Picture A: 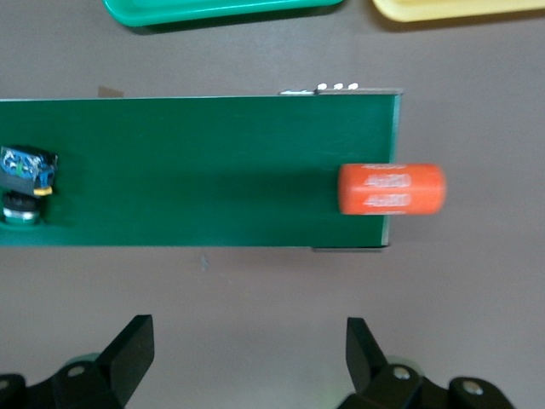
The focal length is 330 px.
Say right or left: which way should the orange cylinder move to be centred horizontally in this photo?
Left

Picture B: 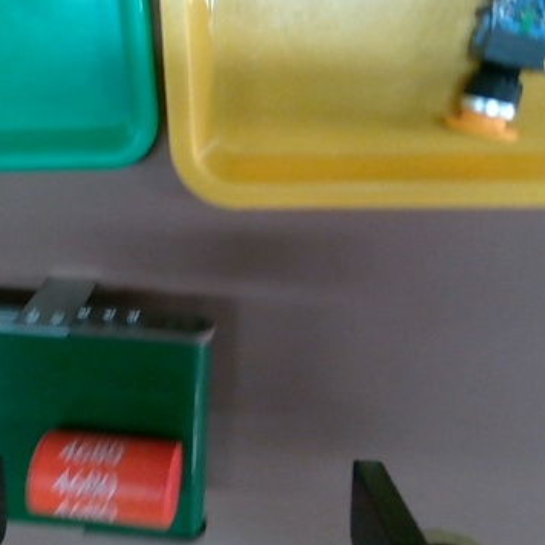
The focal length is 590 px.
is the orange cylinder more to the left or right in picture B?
Left

